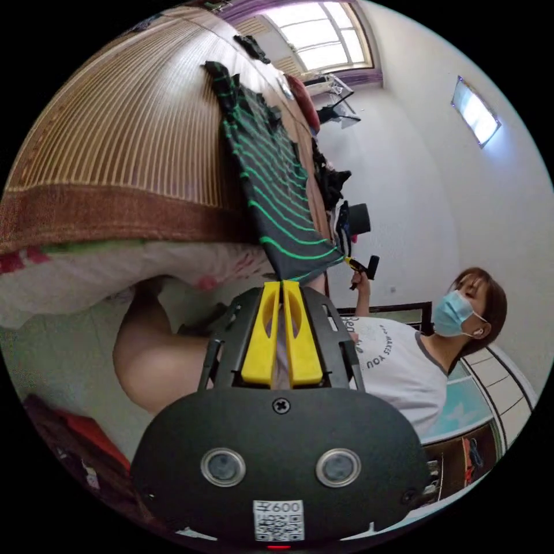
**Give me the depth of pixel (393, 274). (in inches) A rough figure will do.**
about 133 in

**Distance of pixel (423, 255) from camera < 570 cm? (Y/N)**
Y

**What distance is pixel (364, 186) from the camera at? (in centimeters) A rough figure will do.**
about 324 cm

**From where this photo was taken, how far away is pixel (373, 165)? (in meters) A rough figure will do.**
about 3.01 m

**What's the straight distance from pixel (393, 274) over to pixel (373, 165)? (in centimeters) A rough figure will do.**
about 273 cm

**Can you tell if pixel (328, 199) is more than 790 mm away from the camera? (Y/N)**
Y

